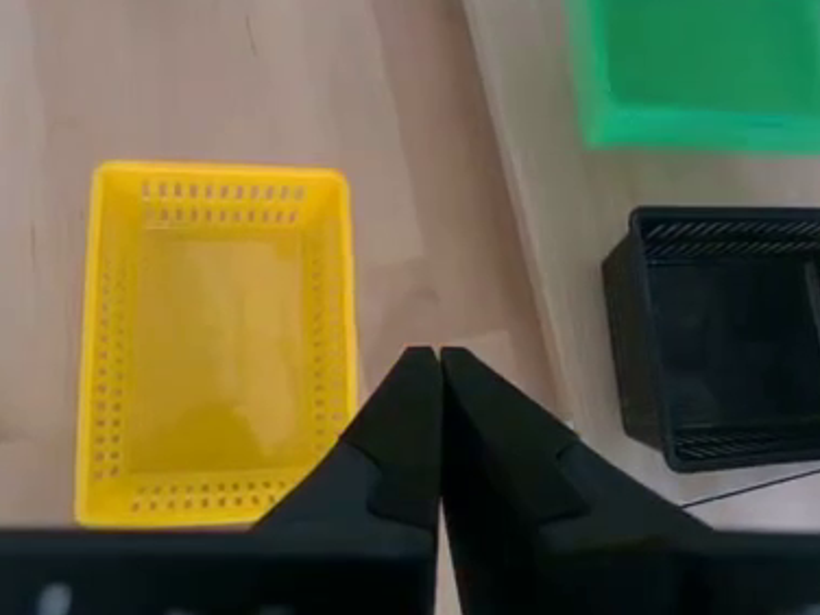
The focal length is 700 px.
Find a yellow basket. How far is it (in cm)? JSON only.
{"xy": [223, 339], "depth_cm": 35.9}
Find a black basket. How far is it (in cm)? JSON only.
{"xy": [768, 332], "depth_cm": 38.1}
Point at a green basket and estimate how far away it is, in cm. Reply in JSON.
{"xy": [757, 11], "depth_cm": 38.7}
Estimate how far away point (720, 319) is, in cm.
37.8
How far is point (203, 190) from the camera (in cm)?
33.3
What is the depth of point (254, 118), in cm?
39.0
